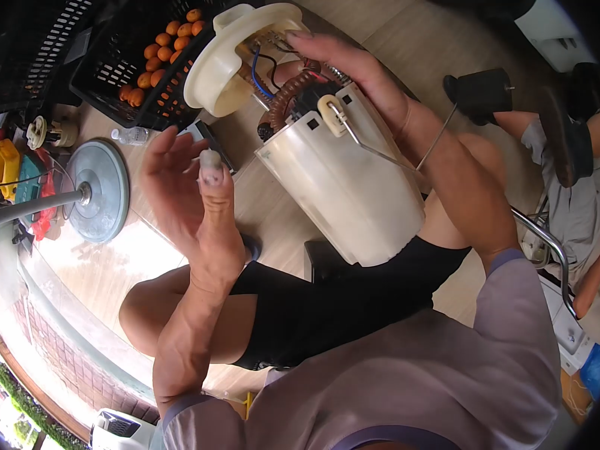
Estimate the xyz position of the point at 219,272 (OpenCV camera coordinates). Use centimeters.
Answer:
(-6.9, 4.1, 18.5)

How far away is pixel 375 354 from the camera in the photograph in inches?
12.90

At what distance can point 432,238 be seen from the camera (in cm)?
33.1

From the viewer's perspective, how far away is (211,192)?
0.468ft

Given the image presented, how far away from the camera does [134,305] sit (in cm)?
27.5

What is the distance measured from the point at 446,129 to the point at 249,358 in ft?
1.53

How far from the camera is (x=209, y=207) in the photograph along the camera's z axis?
148 millimetres

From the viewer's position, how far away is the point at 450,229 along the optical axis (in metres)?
0.30

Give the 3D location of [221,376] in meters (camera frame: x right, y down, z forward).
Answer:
(-0.369, 0.726, 0.881)

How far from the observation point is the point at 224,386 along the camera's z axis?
0.86 metres

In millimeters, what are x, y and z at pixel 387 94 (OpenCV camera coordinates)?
(69, -101, 148)

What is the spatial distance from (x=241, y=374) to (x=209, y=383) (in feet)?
0.67

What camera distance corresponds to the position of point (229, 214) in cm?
15.8

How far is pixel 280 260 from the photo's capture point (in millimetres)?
751
